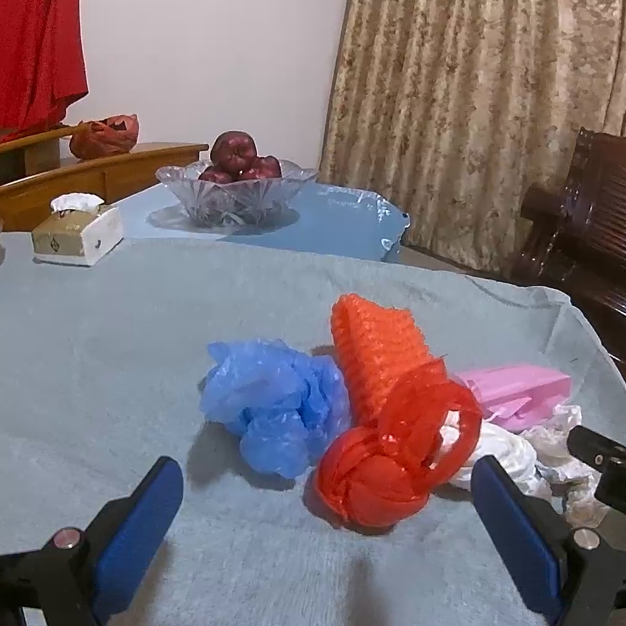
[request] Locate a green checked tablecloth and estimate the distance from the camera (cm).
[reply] Green checked tablecloth not visible.
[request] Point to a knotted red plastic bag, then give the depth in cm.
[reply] (390, 462), 15.6 cm
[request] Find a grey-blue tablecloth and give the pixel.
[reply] (17, 419)
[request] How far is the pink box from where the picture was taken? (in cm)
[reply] 22.7 cm.
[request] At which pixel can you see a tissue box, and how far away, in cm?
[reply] (79, 237), 37.3 cm
